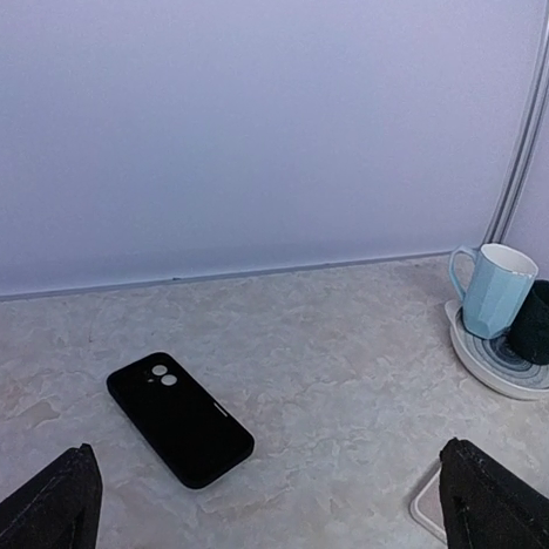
The way the black phone must go, vertically in the frame, to land at the light blue mug is up.
to get centred horizontally in the frame, the black phone needs to go right.
With respect to the fingertips, the light blue mug shows up on the right side of the frame.
